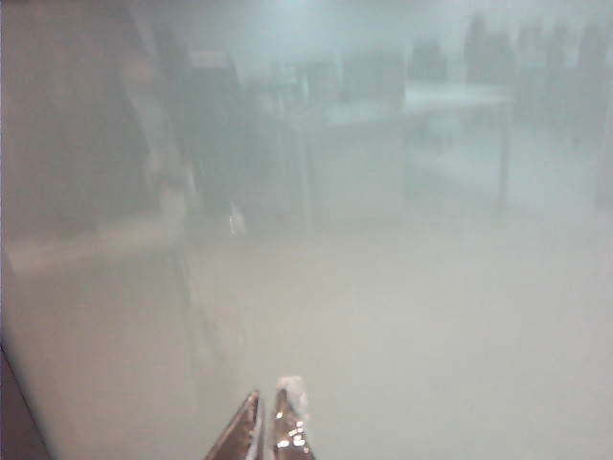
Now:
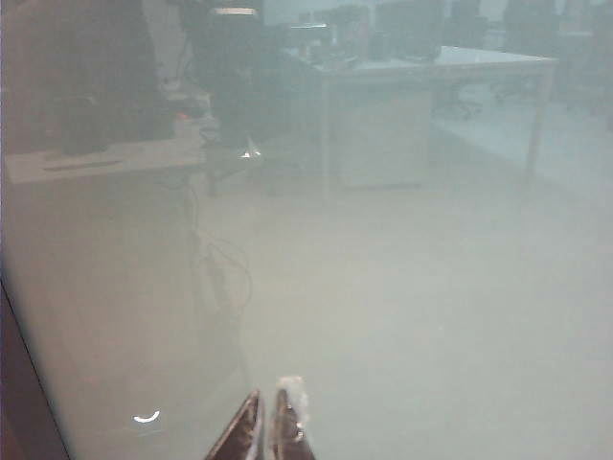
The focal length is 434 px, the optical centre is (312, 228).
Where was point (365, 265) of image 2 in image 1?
[342, 362]
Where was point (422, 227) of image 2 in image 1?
[385, 327]
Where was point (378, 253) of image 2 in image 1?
[352, 351]
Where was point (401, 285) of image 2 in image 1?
[374, 374]
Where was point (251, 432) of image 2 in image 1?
on the gripper
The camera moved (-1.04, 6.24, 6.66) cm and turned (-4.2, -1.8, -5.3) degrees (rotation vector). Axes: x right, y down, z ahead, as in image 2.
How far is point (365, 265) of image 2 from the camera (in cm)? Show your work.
Same point in image 1: (342, 362)
Lens distortion: small
Corrected for the turn = (342, 362) rotated by (4.2, 1.8, 5.3) degrees = (344, 331)
Parallax in y = 331 - 265 = 66 px
Pixels from centre = 331 - 228 = 103 px
Depth = (focal length * move down - pixels from centre * move ahead) / parallax = (434 * 6.24 - 103 * 6.66) / 66 = (2708.16 - 685.98) / 66 = 2022.18 / 66 = 30.6 cm
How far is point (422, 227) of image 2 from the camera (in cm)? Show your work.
Same point in image 1: (385, 327)
Lens distortion: small
Corrected for the turn = (385, 327) rotated by (4.2, 1.8, 5.3) degrees = (390, 301)
Parallax in y = 301 - 227 = 74 px
Pixels from centre = 301 - 228 = 73 px
Depth = (focal length * move down - pixels from centre * move ahead) / parallax = (434 * 6.24 - 73 * 6.66) / 74 = (2708.16 - 486.18) / 74 = 2221.98 / 74 = 30.0 cm
